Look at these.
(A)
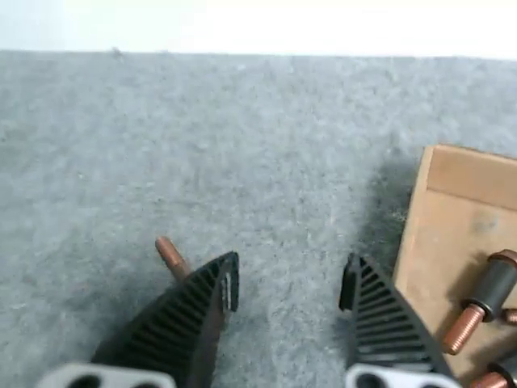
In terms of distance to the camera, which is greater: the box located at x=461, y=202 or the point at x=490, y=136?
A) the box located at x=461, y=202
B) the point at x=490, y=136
B) the point at x=490, y=136
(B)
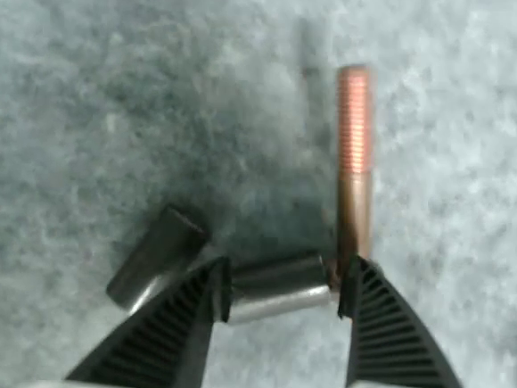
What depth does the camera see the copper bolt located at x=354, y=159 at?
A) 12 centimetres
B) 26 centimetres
A) 12 centimetres
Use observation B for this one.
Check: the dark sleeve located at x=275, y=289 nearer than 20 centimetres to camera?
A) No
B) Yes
B) Yes
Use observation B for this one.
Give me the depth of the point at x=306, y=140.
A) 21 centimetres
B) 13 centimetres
B) 13 centimetres
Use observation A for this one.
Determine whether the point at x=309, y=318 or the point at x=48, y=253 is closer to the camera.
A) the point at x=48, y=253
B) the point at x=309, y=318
B) the point at x=309, y=318
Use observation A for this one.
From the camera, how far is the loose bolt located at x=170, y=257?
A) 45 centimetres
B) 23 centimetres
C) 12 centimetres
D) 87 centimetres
B) 23 centimetres
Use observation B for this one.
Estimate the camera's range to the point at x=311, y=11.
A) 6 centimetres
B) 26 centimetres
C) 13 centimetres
C) 13 centimetres
